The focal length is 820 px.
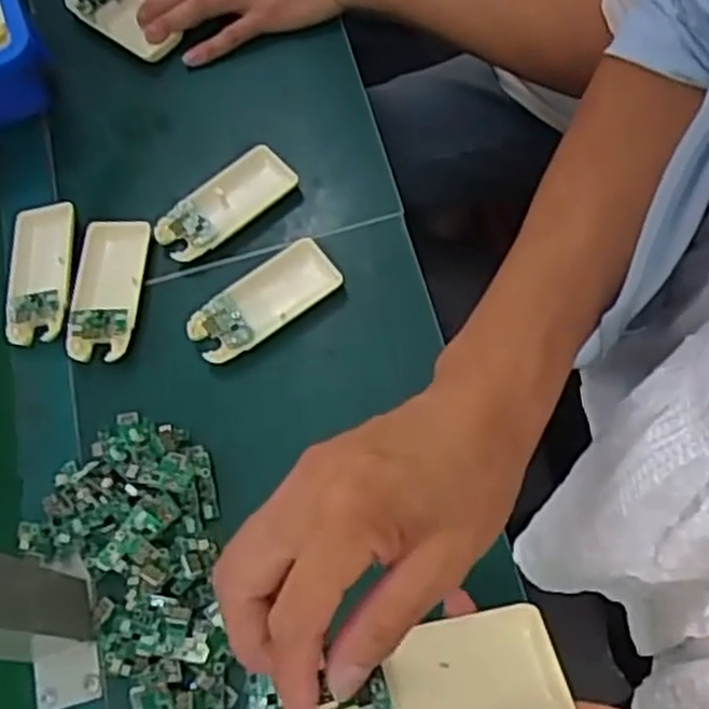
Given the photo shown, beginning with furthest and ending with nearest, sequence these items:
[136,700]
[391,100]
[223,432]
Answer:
[391,100]
[223,432]
[136,700]

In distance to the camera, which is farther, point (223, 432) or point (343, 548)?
point (223, 432)

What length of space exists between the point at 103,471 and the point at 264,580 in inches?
11.32

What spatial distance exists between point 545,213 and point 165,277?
34.5 centimetres

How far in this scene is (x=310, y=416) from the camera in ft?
1.803

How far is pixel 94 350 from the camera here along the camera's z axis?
57.1 centimetres

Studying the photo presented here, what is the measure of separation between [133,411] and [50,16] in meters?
0.384

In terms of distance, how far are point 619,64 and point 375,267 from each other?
0.892ft

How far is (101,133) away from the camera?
2.168 feet

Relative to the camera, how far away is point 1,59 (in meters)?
0.605

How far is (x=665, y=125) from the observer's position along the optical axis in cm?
31.7

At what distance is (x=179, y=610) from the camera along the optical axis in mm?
492

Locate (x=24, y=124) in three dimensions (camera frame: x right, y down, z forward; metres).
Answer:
(-0.272, -0.190, 0.682)

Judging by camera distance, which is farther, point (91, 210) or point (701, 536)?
point (91, 210)

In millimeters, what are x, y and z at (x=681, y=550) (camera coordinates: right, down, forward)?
(117, 70, 292)

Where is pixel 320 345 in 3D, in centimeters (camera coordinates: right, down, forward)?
(-2.3, -0.7, 56.2)

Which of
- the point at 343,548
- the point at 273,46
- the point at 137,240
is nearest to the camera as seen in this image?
the point at 343,548

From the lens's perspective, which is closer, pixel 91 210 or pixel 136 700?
pixel 136 700

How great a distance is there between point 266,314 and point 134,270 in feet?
0.340

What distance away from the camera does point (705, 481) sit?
10.27 inches

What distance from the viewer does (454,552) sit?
279 millimetres

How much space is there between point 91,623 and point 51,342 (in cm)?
19.4

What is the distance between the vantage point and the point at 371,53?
0.884 metres
